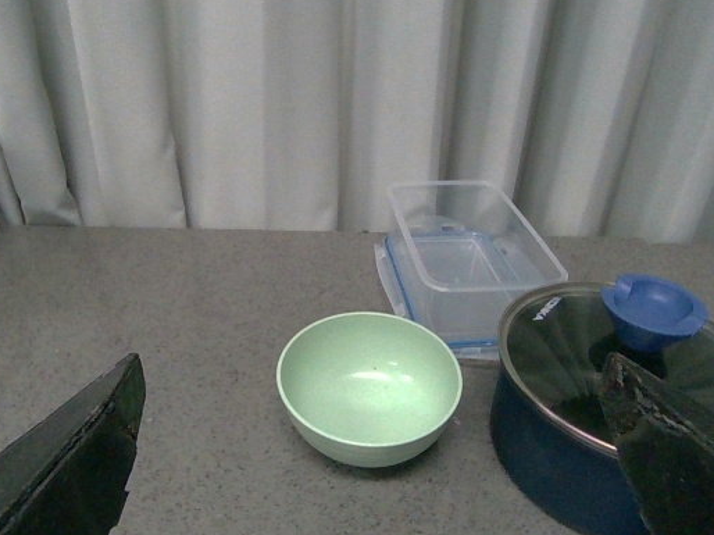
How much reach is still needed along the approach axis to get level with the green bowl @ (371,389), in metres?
around 0.257 metres
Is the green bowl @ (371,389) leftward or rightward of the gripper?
right
